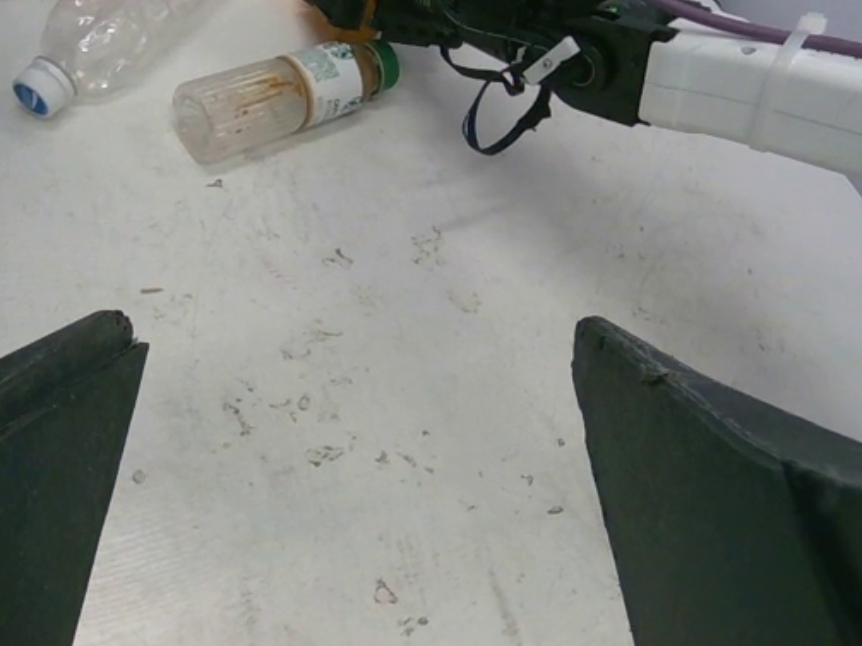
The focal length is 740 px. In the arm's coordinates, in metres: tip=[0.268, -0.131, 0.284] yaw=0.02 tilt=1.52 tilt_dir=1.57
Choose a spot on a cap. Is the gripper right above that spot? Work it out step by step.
Cap: at (45, 89)
Going straight down, the gripper lands at: (176, 591)
Error right in the image ≈ -0.129 m
Error up in the image ≈ 0.267 m
Image right, in the arm's axes = (cos(yaw), sin(yaw)) = (cos(0.02), sin(0.02)) = (1.000, 0.020)
Image up, in the arm's axes = (-sin(yaw), cos(yaw)) = (-0.020, 1.000)
Move = error right · image right + error up · image up = -0.129 · (1.000, 0.020) + 0.267 · (-0.020, 1.000) = (-0.134, 0.264) m
Goal = tip + move = (0.268, -0.131) + (-0.134, 0.264) = (0.134, 0.133) m
Distance to move = √((-0.134)² + 0.264²) = 0.296 m
Lined up (within 0.02 m)? 0.296 ≥ 0.02, so no
